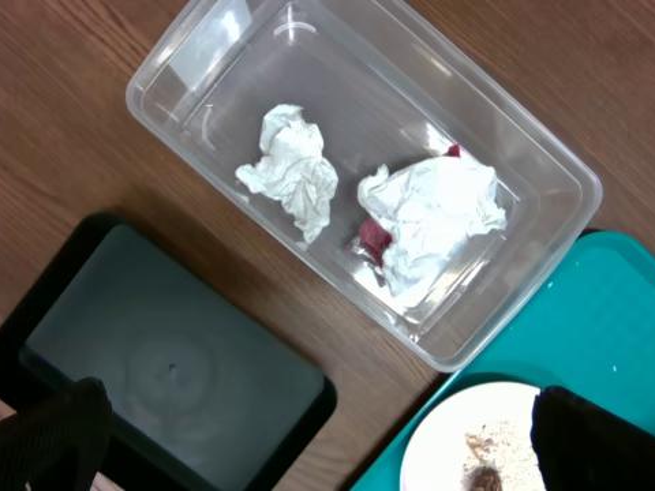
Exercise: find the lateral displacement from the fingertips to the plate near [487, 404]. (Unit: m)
right 0.155 m
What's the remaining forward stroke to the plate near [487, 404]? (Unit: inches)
9.4 in
